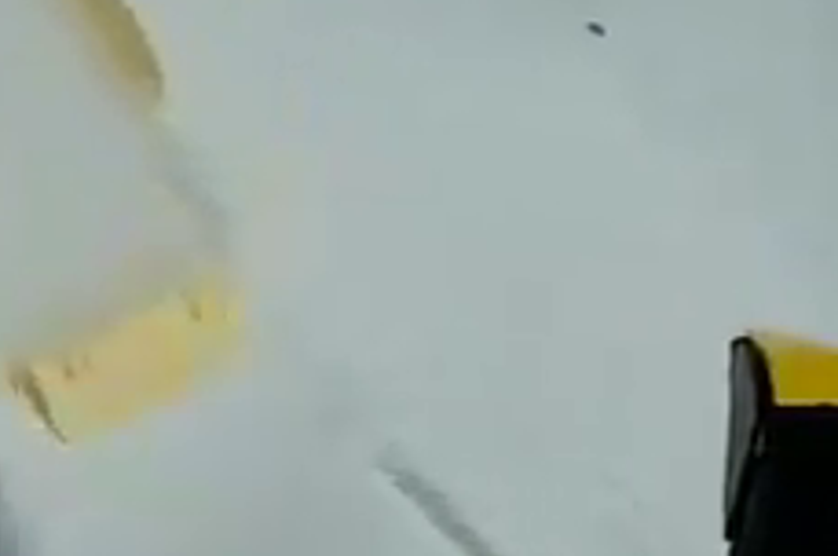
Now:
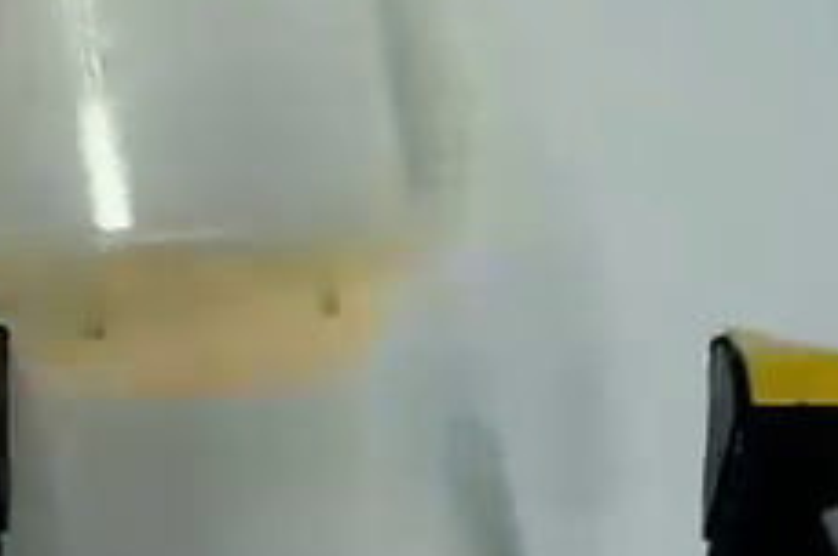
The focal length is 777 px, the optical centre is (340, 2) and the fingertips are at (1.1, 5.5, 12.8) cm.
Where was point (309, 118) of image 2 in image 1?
[131, 215]
